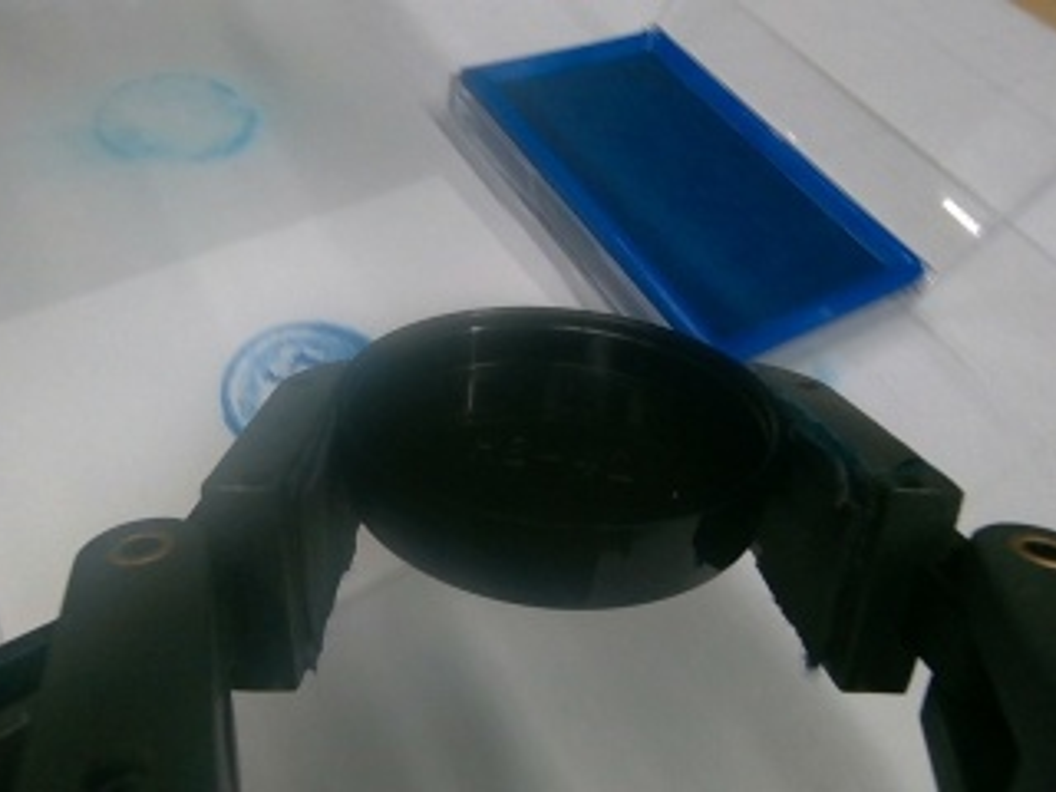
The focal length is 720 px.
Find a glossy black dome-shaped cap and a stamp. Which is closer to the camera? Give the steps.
Glossy black dome-shaped cap: pixel (559, 440), depth ≈ 9.3 cm
Stamp: pixel (292, 348), depth ≈ 18.2 cm
Compare the depths: 9.3 < 18.2
Closer: glossy black dome-shaped cap
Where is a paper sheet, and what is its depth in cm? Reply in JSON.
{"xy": [77, 387], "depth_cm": 16.8}
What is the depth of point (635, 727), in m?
0.14
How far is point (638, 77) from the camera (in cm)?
24.5
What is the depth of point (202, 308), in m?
0.18
